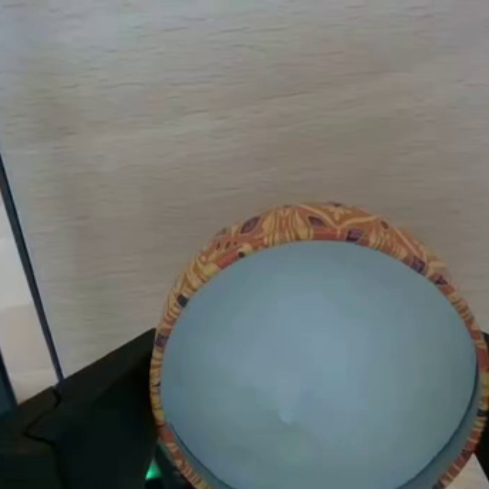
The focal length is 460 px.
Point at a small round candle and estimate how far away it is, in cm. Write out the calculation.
Pixel: (319, 377)
Opposite edges: (152, 357), (488, 357)
Size in pixels = 488 − 152 = 336 px
Physical size ≈ 5.9 cm
Depth = focal length × physical size / size in pixels = 460 × 5.9 / 336 = 8.1 cm
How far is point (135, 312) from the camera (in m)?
0.133
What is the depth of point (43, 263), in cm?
13.1
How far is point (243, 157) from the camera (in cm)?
11.5
